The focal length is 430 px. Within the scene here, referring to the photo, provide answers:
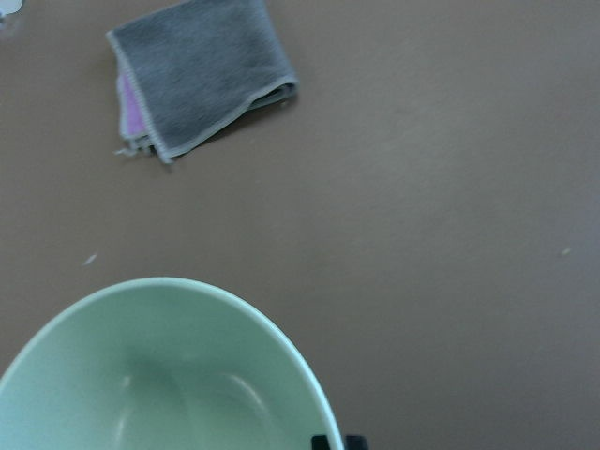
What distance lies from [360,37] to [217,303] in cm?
21.7

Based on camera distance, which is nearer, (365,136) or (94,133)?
(365,136)

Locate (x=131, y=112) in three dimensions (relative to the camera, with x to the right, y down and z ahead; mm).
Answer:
(-125, -82, 319)

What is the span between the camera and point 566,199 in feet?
0.777

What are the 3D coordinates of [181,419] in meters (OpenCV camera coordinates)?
(-0.059, 0.097, 0.215)

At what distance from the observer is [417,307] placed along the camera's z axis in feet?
0.760

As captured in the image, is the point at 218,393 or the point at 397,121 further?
the point at 397,121

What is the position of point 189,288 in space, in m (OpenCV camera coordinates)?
(-0.048, 0.028, 0.189)

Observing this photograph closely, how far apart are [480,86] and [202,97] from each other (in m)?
0.186

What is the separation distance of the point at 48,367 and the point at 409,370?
0.166 metres

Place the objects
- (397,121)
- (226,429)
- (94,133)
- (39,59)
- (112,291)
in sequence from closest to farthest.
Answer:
(112,291) → (226,429) → (397,121) → (94,133) → (39,59)

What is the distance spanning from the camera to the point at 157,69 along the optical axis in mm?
325

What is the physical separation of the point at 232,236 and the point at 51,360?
11.9 centimetres

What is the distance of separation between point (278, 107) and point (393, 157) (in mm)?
88

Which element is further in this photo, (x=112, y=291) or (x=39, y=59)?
(x=39, y=59)

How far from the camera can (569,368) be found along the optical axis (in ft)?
0.676

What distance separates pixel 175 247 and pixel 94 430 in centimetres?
11.2

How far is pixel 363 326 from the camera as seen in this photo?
23.4 cm

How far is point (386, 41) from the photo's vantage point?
0.302 meters

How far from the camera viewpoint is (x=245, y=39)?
31.5 centimetres

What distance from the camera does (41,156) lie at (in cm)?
32.8

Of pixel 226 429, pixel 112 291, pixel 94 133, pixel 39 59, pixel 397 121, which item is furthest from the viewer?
pixel 39 59

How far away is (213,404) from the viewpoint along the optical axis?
0.713 ft
